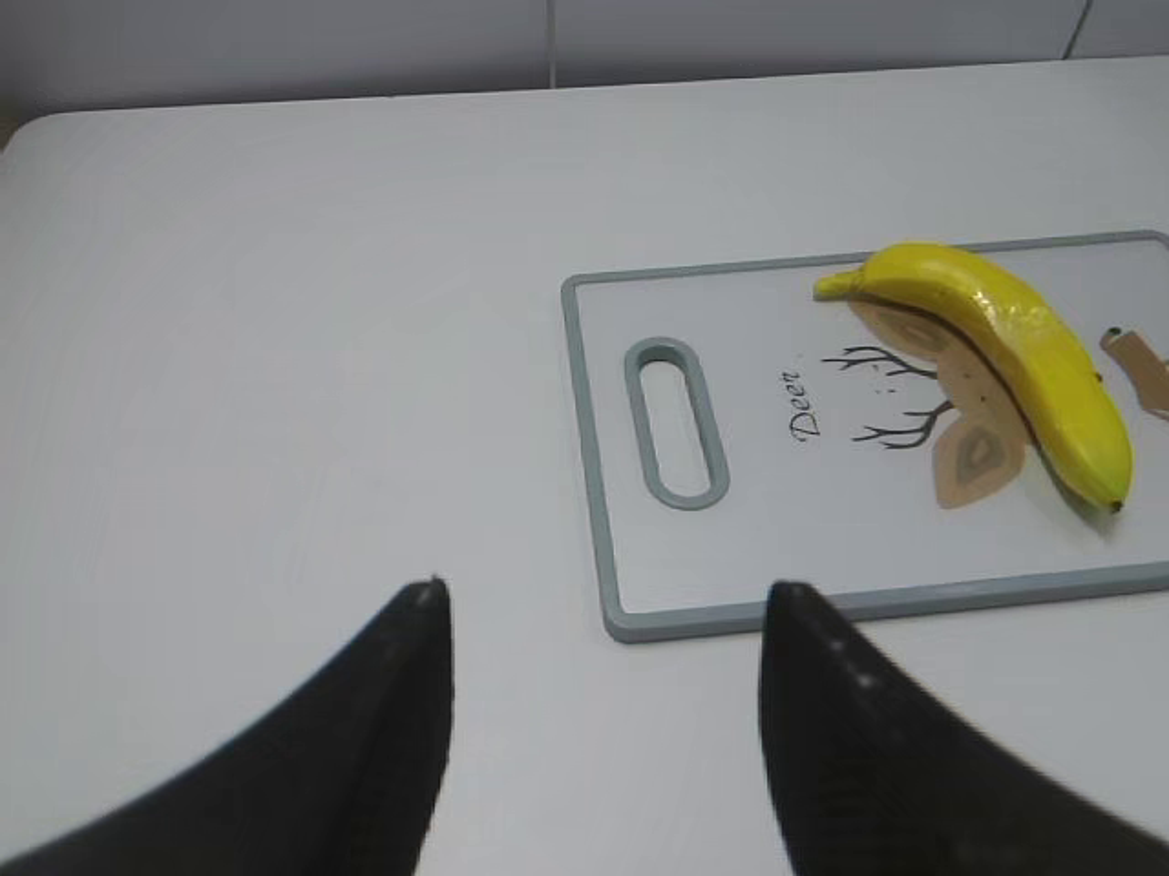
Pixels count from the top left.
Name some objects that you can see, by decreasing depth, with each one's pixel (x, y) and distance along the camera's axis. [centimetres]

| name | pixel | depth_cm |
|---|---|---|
| white cutting board | [863, 522] | 40.3 |
| yellow banana | [1080, 431] | 39.9 |

